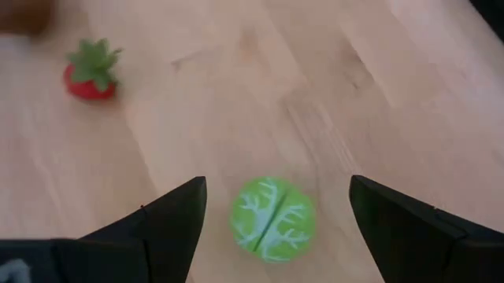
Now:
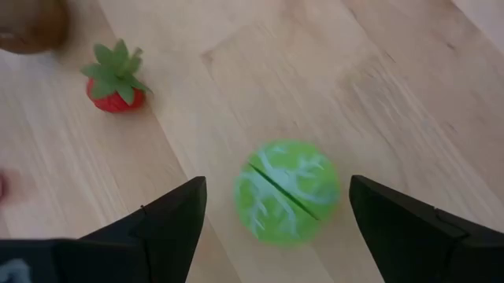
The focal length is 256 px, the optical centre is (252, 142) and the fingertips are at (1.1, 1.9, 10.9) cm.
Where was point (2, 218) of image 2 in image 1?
out of view
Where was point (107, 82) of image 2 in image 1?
[87, 70]
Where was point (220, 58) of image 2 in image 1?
[186, 68]
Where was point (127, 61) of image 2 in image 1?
[105, 57]
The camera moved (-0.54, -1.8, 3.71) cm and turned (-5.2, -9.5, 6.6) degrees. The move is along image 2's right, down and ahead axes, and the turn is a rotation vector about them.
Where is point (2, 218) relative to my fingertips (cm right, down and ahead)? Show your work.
In image 1: out of view, so can't triangulate
Depth ≈ 19.0 cm
Right of the camera ≈ -18.8 cm
Down from the camera ≈ 5.7 cm
From the fingertips = (right, down, depth) − fingertips = (-18.8, 5.7, 19.0) − (1.1, 1.9, 10.9) = (-19.9, 3.8, 8.1) cm
Between the fingers? no
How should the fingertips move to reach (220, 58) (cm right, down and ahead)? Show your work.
In image 1: (186, 68)
Lens distortion: small
With the camera's turn undone = (186, 68) rotated by (5.2, 9.5, -6.6) degrees = (219, 51)
Disparity in y = 51 − 58 = -7 px, too small to triangulate
Depth ≈ 16.9 cm
Right of the camera = (x − centre x) × depth / focal length = (220 − 252) × 16.9 / 256 = -2.1 cm
Down from the camera = (y − centre y) × depth / focal length = (58 − 142) × 16.9 / 256 = -5.5 cm
From the fingertips = (right, down, depth) − fingertips = (-2.1, -5.5, 16.9) − (1.1, 1.9, 10.9) = (-3.2, -7.4, 6.0) cm
Between the fingers? no
